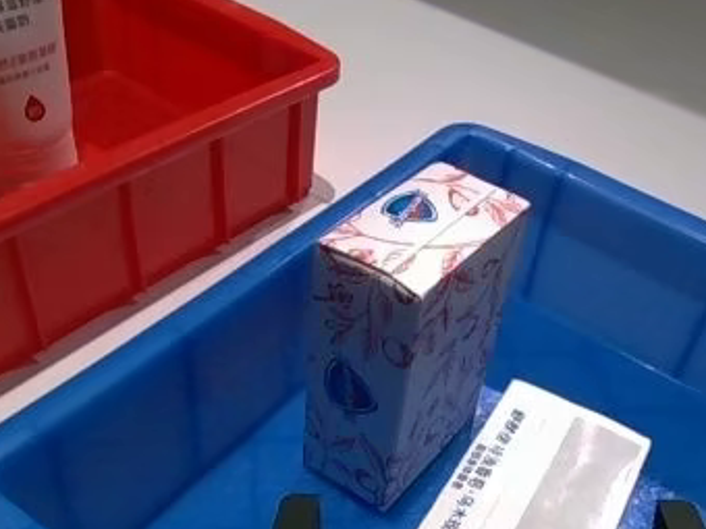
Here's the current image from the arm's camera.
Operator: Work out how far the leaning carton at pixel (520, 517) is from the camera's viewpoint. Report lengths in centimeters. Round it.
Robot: It's roughly 17cm from the lens.
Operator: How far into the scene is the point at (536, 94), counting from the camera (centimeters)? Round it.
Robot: Roughly 54cm.
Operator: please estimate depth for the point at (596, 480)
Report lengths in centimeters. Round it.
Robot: That's 18cm.
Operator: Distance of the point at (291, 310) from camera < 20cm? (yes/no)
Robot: no
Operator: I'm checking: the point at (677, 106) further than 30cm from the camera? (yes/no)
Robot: yes
